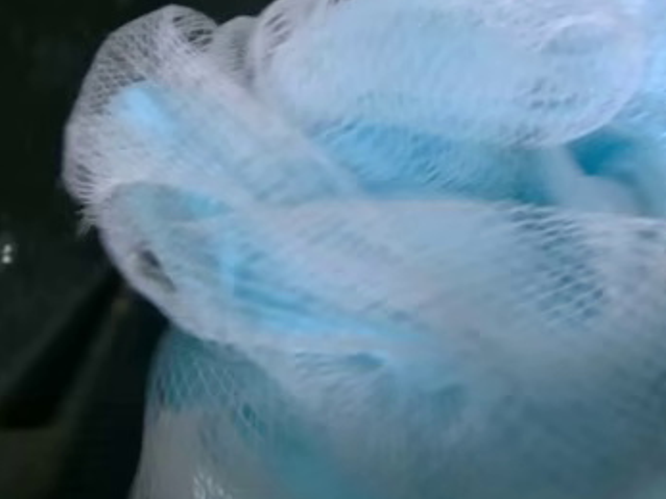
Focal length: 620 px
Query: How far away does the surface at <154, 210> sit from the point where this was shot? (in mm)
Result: 88 mm.
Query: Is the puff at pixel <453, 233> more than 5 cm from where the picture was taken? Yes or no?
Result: yes
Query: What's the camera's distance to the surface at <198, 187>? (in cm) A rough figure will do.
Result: I'd estimate 9 cm.
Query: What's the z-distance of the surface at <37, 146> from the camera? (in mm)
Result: Approximately 140 mm.
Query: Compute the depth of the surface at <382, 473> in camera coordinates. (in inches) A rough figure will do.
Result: 3 in or so.
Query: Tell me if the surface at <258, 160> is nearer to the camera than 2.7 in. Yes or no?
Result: no
